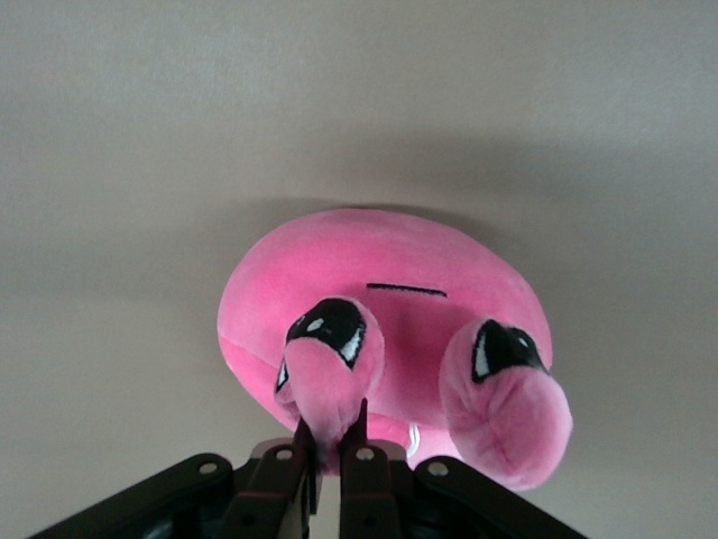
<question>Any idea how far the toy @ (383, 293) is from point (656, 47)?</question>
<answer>About 235mm</answer>
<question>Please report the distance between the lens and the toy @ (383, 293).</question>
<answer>About 212mm</answer>
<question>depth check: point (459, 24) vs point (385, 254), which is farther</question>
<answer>Point (459, 24)</answer>
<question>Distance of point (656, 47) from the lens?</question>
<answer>About 267mm</answer>
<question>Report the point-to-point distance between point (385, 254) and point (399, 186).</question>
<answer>About 92mm</answer>
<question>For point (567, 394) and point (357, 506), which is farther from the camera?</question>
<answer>Point (567, 394)</answer>
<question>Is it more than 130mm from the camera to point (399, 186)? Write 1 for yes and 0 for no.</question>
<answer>1</answer>
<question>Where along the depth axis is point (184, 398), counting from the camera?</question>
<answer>About 350mm</answer>
